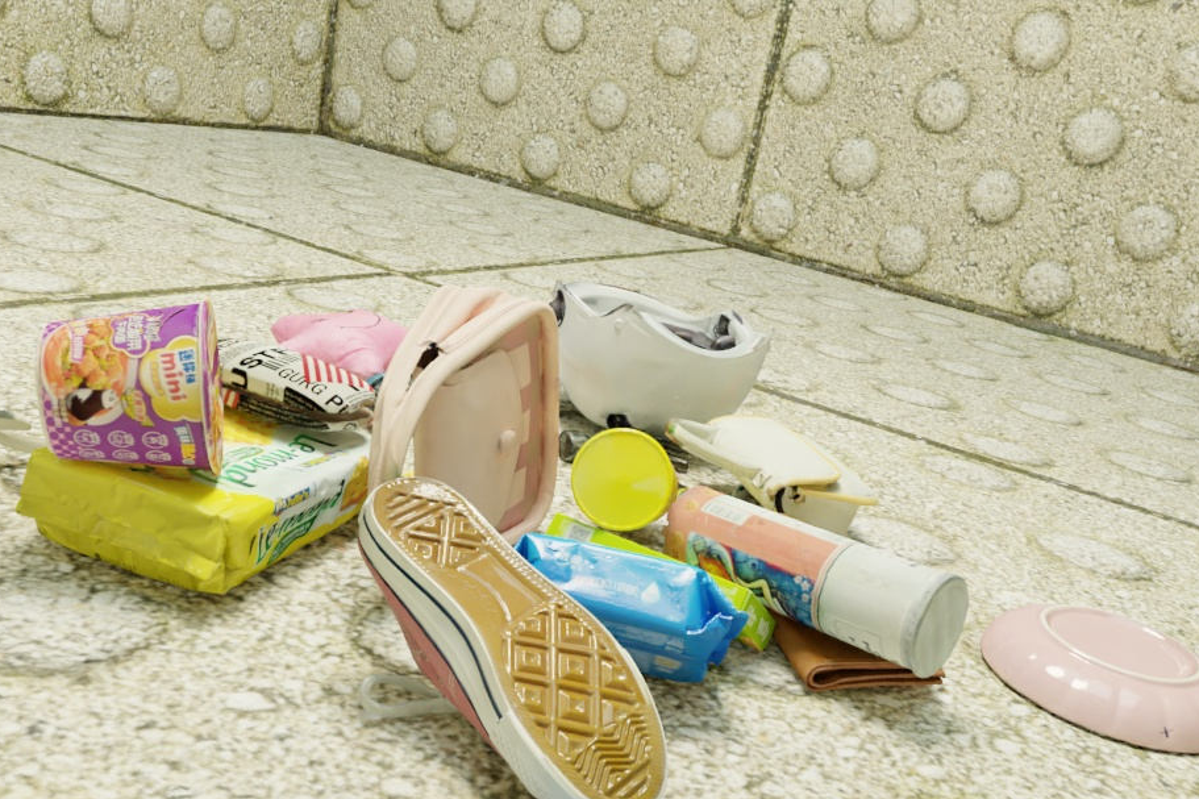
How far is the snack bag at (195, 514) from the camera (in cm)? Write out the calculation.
Opposite edges: (29, 456), (357, 512)
Physical span parallel to the image plane ≈ 23.3 cm
Span in the image = √((357 - 29)² + (512 - 456)²) = 333 px
Focal length ≈ 1210 px
Depth = focal length × physical span / span in the image = 1210 × 23.3 / 333 = 84.7 cm
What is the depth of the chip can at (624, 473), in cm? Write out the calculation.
Opposite edges: (570, 481), (678, 482)
Physical span parallel to the image plane ≈ 8.4 cm
Span in the image = √((678 - 570)² + (482 - 481)²) = 108 px
Depth = focal length × physical span / span in the image = 1210 × 8.4 / 108 = 94.1 cm
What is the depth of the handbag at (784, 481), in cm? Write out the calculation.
Opposite edges: (683, 420), (845, 535)
Physical span parallel to the image plane ≈ 18.3 cm
Span in the image = √((845 - 683)² + (535 - 420)²) = 199 px
Depth = focal length × physical span / span in the image = 1210 × 18.3 / 199 = 111.3 cm
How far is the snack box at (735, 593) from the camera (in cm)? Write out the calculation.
Opposite edges: (559, 513), (773, 633)
Physical span parallel to the image plane ≈ 17.3 cm
Span in the image = √((773 - 559)² + (633 - 513)²) = 245 px
Depth = focal length × physical span / span in the image = 1210 × 17.3 / 245 = 85.4 cm
